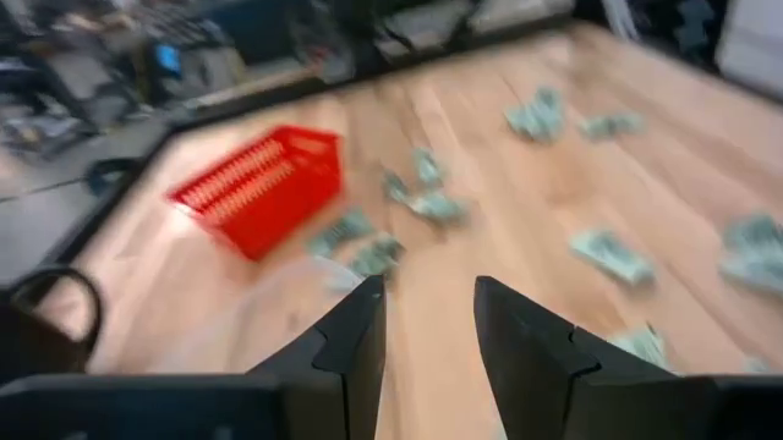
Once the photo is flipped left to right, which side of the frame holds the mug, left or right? right
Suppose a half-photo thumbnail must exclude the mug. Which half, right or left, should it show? right
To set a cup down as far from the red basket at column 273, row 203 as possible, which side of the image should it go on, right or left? right
